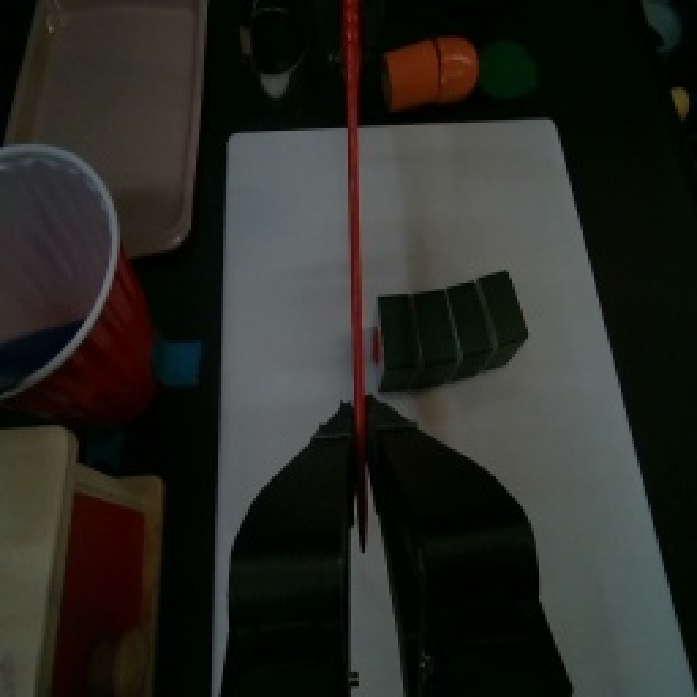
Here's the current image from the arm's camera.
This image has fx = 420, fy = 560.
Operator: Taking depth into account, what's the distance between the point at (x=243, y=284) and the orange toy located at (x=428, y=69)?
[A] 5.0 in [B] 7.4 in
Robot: [B]
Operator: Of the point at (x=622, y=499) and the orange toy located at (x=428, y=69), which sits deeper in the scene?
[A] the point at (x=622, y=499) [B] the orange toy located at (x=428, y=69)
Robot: [B]
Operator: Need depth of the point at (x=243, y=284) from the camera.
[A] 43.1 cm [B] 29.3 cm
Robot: [B]
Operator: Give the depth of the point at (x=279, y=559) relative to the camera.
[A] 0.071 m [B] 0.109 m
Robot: [A]
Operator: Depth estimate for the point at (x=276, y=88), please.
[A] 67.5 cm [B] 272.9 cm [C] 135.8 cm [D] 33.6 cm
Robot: [D]
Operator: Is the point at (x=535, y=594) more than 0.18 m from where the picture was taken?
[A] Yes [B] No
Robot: [B]
